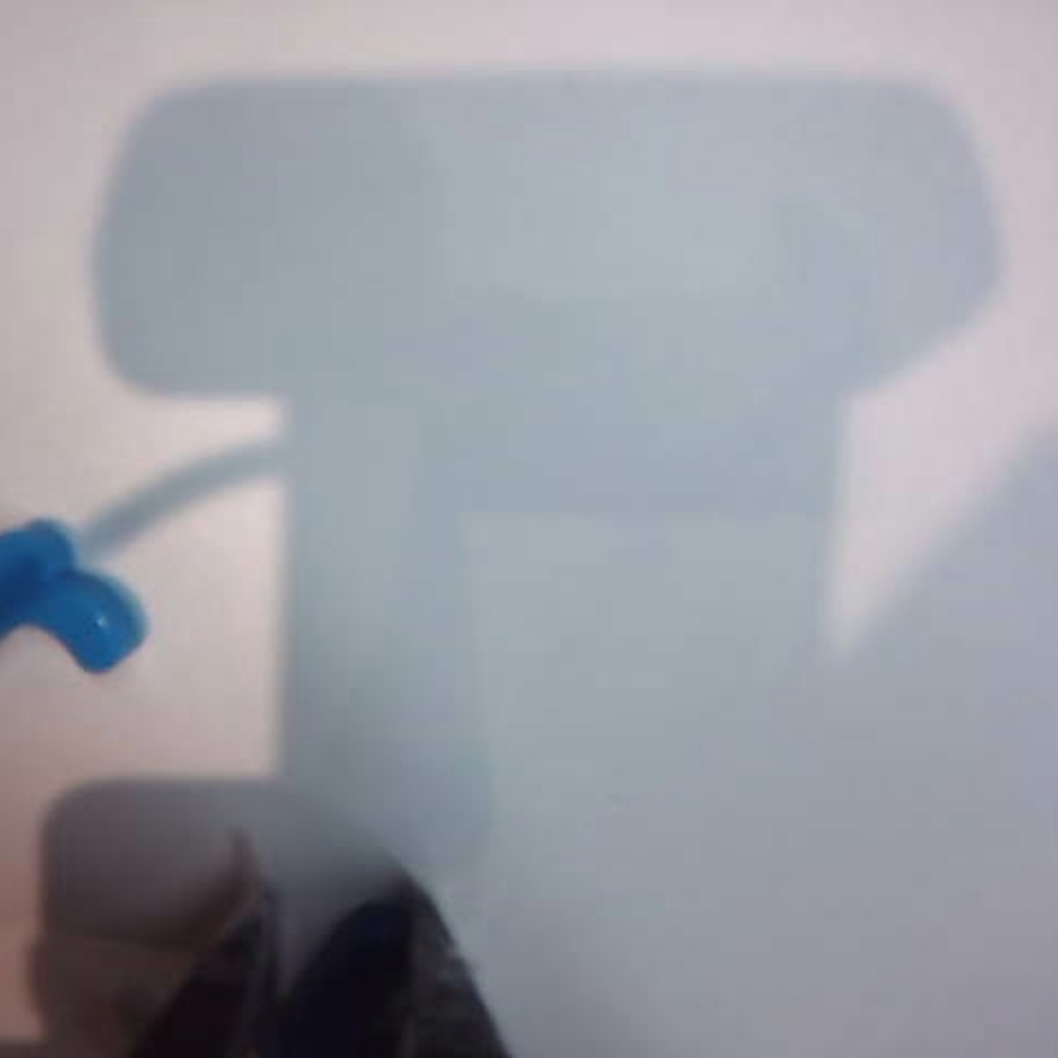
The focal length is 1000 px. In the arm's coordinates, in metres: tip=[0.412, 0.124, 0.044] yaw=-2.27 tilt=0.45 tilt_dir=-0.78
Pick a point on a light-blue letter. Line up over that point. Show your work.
Light-blue letter: pixel (1, 616)
Spot straight below the gripper: (341, 892)
Error right in the image ≈ -0.032 m
Error up in the image ≈ 0.028 m
Image right, in the arm's axes = (cos(yaw), sin(yaw)) = (cos(-2.27), sin(-2.27)) = (-0.644, -0.765)
Image up, in the arm's axes = (-sin(yaw), cos(yaw)) = (0.765, -0.644)
Move = error right · image right + error up · image up = -0.032 · (-0.644, -0.765) + 0.028 · (0.765, -0.644) = (0.042, 0.006) m
New position = tip + move = (0.412, 0.124) + (0.042, 0.006) = (0.454, 0.130) m
Distance to move = √(0.042² + 0.006²) = 0.042 m
Lined up before moving (within 0.02 m)? 0.042 ≥ 0.02, so no
